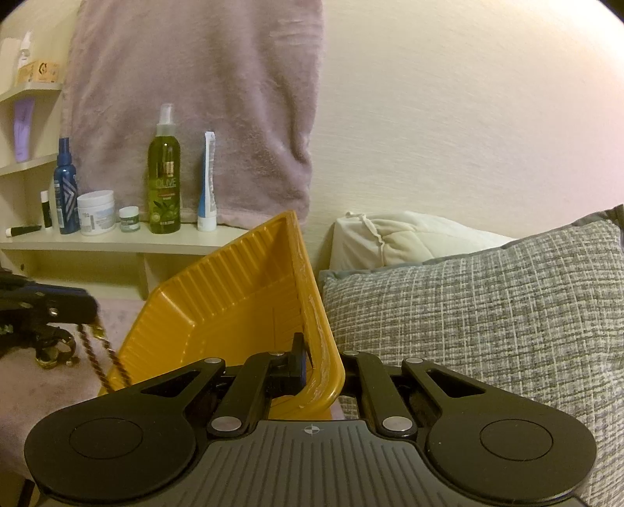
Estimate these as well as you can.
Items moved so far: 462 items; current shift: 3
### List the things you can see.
A yellow plastic basket, a grey woven cushion, a white pillow, a pinkish-purple towel, shelves with bottles, jars and tubes, and a black gripper.

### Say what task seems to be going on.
Handling a yellow plastic basket.

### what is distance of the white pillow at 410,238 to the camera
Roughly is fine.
Approx. 355 millimetres

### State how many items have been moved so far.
462 items

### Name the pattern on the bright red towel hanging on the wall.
The towel is plain pinkish-purple, not red.

